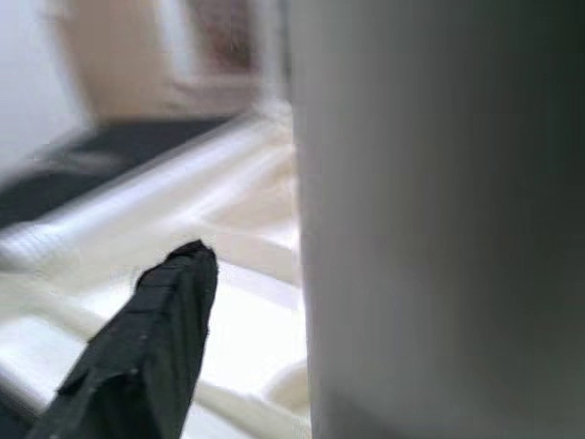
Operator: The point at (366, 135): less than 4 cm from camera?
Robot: no
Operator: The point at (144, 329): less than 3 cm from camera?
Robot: no
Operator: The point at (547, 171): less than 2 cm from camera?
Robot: no
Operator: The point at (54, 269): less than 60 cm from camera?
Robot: yes
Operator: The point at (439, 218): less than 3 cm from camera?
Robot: no
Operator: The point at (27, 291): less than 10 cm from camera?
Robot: no
